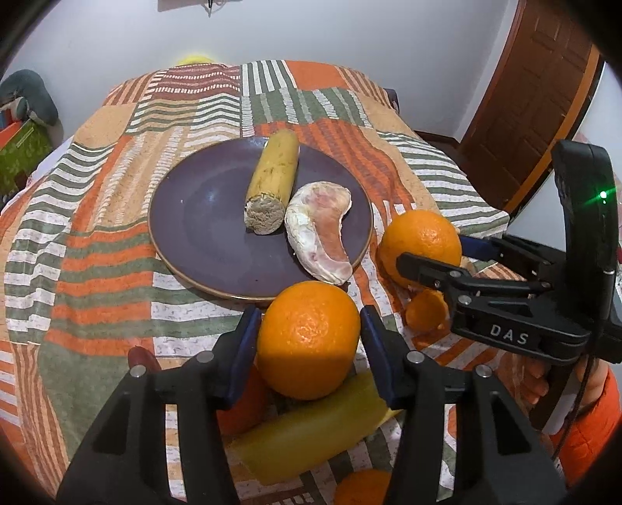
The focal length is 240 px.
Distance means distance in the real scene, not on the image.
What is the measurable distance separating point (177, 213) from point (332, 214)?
5.11 inches

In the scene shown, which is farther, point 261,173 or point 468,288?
point 261,173

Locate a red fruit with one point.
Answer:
(241,404)

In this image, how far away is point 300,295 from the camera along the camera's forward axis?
109mm

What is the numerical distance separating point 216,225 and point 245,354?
0.126 metres

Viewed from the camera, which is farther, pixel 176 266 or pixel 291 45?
pixel 291 45

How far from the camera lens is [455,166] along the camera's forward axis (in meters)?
0.334

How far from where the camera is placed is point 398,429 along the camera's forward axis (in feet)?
0.357

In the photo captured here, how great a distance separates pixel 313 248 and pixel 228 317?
0.238 feet

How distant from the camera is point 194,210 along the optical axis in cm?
18.6

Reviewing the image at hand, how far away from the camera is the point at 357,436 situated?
9.5 cm

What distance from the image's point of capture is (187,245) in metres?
0.159

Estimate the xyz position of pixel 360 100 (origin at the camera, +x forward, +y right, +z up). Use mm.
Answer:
(383, 90, 284)

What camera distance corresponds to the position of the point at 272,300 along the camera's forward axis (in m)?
0.139

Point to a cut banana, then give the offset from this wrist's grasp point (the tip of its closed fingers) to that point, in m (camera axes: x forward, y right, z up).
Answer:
(274, 182), offset (0.044, -0.029, 0.086)

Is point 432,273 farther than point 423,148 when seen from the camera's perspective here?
No

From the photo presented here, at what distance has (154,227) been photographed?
15.2 centimetres

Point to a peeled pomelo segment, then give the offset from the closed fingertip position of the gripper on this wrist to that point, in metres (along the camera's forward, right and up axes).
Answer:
[322, 229], offset (0.039, 0.007, 0.050)

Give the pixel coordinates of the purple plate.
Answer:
(186,232)

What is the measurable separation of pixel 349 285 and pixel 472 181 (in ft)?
6.390

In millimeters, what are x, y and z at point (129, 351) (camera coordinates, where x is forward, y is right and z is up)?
(106, -114, -63)
